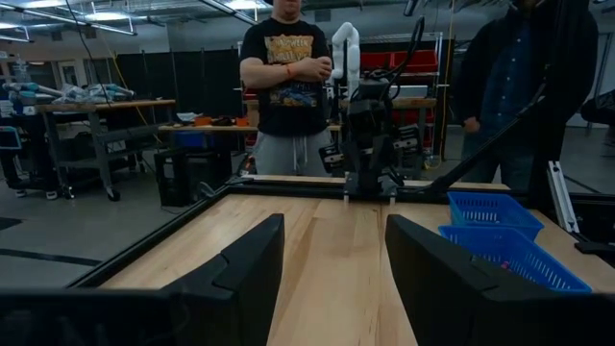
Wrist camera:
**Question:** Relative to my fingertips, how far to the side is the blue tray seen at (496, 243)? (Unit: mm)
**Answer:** The sideways correction needed to align the end effector with the blue tray seen at (496, 243) is 267 millimetres to the right.

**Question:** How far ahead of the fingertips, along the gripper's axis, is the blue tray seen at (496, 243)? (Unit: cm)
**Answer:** Projected onto the approach axis, the distance from the fingertips to the blue tray seen at (496, 243) comes to 30.2 centimetres.

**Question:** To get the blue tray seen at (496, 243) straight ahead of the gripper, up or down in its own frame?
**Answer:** In gripper coordinates, the vertical direction toward the blue tray seen at (496, 243) is down.

